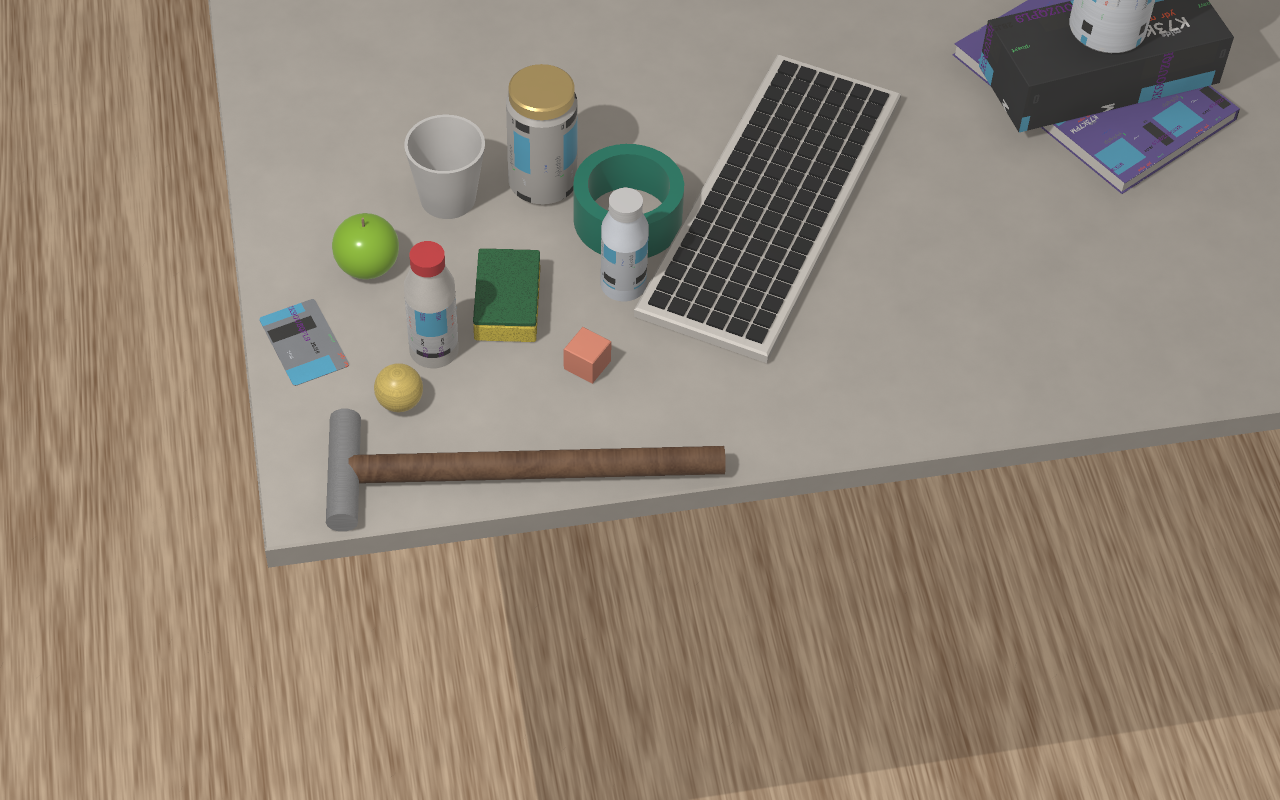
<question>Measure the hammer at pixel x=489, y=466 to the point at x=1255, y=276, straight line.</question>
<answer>Estimated: 74 centimetres.</answer>
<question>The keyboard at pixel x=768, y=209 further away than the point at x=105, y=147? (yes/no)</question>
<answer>no</answer>
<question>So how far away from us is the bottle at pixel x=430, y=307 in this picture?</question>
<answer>Roughly 202 centimetres.</answer>
